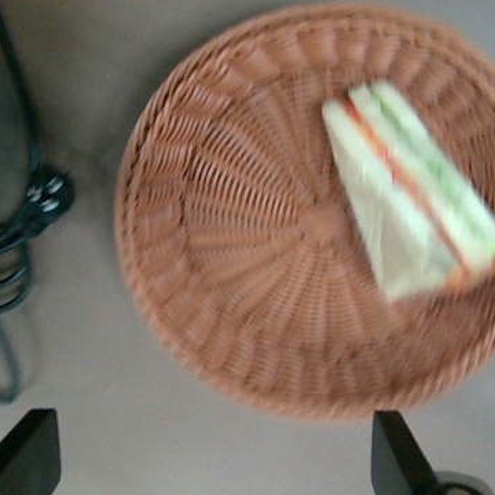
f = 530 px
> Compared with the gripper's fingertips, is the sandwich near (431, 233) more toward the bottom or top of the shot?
top
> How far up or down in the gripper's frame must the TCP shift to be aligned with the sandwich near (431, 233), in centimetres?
3.8 centimetres up
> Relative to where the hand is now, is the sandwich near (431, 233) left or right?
right
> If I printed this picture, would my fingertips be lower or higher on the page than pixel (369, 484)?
higher
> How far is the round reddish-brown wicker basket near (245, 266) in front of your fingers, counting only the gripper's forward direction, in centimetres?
25.4 centimetres
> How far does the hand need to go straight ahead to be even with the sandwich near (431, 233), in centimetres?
13.2 centimetres
